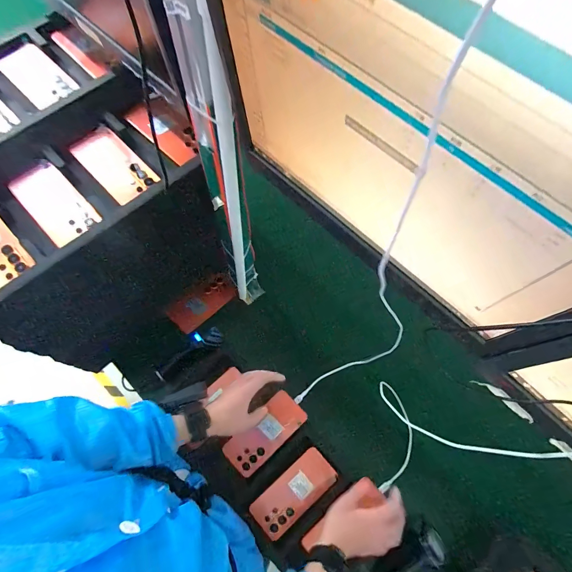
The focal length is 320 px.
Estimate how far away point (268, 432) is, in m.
0.634
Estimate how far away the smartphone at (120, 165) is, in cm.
52.9
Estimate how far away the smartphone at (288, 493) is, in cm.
60.8
